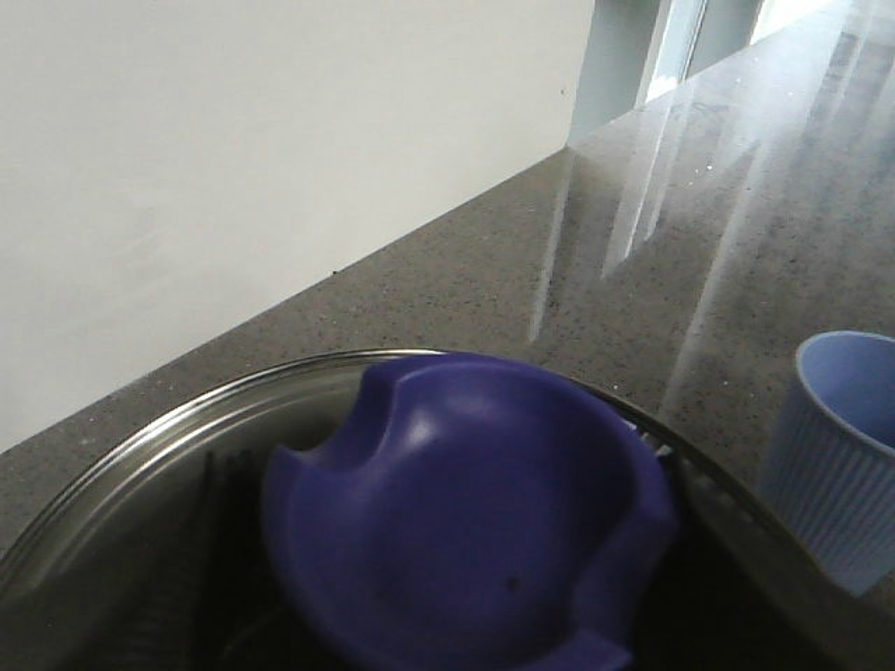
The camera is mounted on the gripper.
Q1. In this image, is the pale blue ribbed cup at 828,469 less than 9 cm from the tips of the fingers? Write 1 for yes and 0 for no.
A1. 0

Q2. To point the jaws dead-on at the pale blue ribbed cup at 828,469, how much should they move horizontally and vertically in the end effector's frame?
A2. 15.4 cm right, 8.6 cm down

